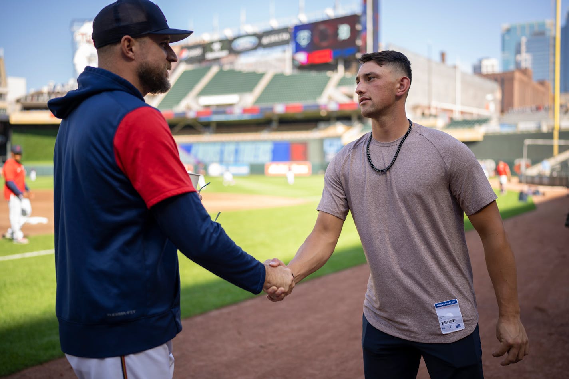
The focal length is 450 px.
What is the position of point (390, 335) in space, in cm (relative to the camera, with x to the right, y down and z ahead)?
(53, 73, 223)

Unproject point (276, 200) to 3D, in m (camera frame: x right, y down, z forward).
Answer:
(-0.39, 0.52, 21.50)

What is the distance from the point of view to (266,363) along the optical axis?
4566 mm

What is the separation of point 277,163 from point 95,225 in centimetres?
3846

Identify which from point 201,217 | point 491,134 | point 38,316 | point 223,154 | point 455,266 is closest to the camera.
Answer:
point 201,217

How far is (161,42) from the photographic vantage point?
197 centimetres

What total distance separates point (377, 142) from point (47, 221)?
1465 centimetres

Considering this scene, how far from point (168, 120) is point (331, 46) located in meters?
21.0

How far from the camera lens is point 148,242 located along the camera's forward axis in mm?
1752

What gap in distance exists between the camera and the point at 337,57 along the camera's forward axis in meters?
50.6

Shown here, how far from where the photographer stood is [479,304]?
6.37 metres

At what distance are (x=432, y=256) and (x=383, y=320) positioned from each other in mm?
410

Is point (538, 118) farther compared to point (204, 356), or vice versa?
point (538, 118)

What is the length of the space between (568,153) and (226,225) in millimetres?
27755

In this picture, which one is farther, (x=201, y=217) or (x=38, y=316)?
(x=38, y=316)

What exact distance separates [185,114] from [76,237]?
50.2m

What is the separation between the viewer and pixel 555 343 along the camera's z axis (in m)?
5.00

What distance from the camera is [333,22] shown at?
50.4 meters

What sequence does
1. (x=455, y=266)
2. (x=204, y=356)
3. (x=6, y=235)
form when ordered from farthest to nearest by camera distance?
(x=6, y=235) > (x=204, y=356) > (x=455, y=266)

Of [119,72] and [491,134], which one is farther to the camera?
[491,134]

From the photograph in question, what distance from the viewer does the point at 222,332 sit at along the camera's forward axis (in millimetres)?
5438

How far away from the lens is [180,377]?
13.9 feet

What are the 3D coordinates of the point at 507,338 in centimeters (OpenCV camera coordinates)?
(105, 71, 212)
